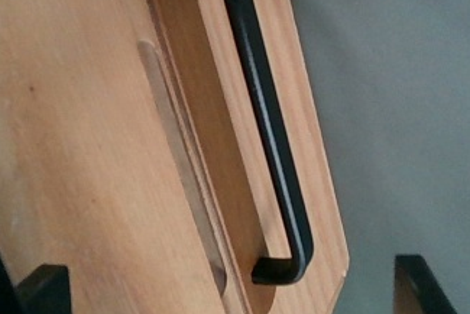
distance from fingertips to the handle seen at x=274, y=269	119 millimeters
